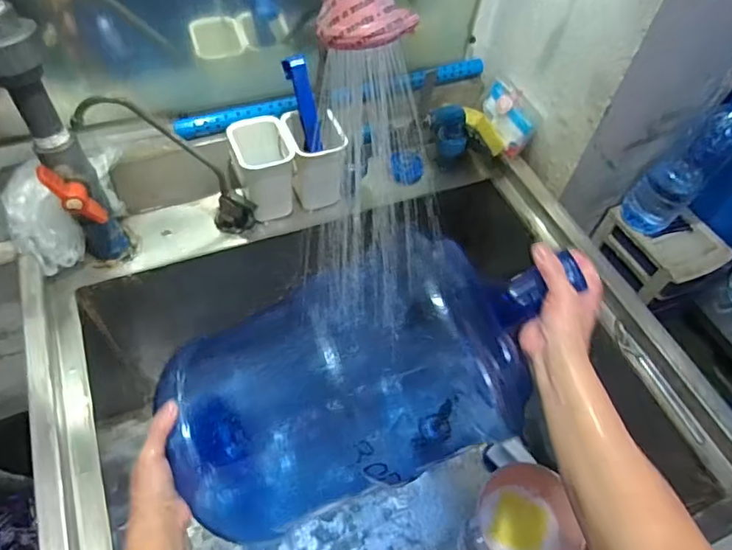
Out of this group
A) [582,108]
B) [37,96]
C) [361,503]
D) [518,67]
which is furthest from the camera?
[361,503]

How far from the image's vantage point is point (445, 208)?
891 mm

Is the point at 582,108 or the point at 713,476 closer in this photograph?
the point at 713,476

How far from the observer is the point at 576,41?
68.0 centimetres

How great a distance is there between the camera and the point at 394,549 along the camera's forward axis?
33.82 inches

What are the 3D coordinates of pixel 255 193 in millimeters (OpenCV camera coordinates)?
(-144, -106, 693)

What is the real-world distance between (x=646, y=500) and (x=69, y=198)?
2.057 feet

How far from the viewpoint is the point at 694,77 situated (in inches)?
27.56

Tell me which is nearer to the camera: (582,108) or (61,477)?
(61,477)

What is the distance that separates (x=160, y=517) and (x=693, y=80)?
81.6cm

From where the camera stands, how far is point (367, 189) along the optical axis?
778 mm

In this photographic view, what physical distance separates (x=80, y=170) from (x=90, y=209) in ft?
0.152

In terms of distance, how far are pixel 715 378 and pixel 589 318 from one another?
0.507 metres

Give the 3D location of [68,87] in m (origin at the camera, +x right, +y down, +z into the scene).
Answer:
(-0.421, -0.265, 0.752)

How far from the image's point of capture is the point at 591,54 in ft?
2.180

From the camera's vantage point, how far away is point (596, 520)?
43.7cm

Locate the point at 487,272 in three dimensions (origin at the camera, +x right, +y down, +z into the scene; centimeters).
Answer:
(19.6, -0.4, 86.0)

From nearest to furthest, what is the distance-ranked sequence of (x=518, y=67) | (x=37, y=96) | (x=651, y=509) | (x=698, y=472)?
(x=651, y=509) → (x=37, y=96) → (x=698, y=472) → (x=518, y=67)

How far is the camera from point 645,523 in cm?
41.6

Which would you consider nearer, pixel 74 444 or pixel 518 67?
pixel 74 444

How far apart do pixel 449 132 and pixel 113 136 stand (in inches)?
18.51

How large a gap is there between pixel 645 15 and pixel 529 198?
280mm

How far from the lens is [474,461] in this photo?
946mm
